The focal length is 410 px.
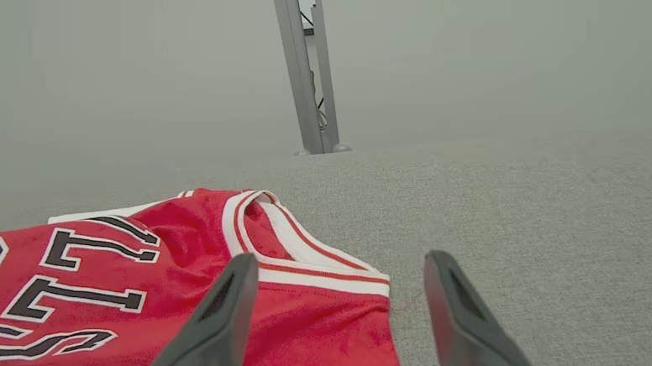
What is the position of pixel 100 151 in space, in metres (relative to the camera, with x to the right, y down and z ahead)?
(-0.419, -0.058, 0.787)

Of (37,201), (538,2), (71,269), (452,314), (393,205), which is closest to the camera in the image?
(452,314)

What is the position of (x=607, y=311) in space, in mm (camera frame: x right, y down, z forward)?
(158, 71, 221)

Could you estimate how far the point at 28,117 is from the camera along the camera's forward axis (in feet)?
2.50

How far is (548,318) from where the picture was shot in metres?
0.22

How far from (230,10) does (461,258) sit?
553 mm

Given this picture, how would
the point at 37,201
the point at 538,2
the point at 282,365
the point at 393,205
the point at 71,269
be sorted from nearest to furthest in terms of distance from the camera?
1. the point at 282,365
2. the point at 71,269
3. the point at 393,205
4. the point at 37,201
5. the point at 538,2

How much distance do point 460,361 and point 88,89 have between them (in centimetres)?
80.6

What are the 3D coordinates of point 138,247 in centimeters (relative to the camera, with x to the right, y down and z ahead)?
(-11.6, 4.0, 25.5)

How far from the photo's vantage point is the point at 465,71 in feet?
2.27

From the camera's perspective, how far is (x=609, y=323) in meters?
0.21

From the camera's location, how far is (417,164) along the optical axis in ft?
1.34

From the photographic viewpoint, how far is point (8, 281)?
0.711 ft

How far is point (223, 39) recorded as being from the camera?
684mm

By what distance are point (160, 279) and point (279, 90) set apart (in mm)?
525

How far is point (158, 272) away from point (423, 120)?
58.8cm

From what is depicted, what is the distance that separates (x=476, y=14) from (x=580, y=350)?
1.885 feet

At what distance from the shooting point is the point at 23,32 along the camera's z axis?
2.265 ft

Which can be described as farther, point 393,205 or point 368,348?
point 393,205

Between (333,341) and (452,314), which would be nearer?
(452,314)

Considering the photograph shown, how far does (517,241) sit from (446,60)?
1.562 ft

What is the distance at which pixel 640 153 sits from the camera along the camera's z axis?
0.38 metres
